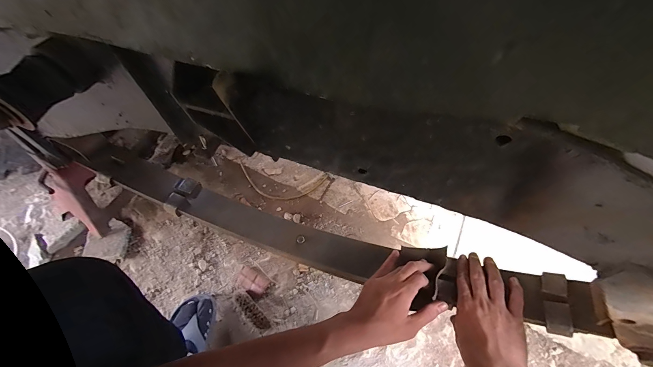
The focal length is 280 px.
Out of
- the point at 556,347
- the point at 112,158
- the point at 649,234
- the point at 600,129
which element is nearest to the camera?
the point at 600,129

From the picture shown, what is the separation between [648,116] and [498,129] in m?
0.06

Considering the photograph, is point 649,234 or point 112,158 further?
point 112,158

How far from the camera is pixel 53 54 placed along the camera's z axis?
22.4cm

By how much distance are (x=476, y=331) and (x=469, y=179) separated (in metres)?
0.24

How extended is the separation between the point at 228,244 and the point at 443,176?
67.1 centimetres

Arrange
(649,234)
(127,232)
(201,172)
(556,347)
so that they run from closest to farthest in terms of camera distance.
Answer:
(649,234) → (556,347) → (127,232) → (201,172)

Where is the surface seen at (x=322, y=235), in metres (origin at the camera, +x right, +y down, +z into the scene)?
(-0.008, 0.097, 0.521)

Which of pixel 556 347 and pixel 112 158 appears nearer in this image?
pixel 112 158

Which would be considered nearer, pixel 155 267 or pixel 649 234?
pixel 649 234

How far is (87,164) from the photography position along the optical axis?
1.663ft

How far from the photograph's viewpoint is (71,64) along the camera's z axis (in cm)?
23.3

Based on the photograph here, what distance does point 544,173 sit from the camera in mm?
175

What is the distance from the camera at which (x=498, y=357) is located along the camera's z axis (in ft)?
0.99

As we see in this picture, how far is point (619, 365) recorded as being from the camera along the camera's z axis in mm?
630

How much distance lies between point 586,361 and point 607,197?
73.7 cm

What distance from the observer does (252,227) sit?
534 mm

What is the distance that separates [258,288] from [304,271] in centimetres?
11.9

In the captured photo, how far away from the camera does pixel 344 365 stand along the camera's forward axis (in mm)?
616

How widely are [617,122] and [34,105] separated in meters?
0.37

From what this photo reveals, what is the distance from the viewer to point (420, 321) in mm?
371

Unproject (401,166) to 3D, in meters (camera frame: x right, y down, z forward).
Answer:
(0.057, -0.013, 0.213)

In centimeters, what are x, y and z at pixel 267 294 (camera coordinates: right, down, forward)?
(-14.4, 27.1, 68.7)
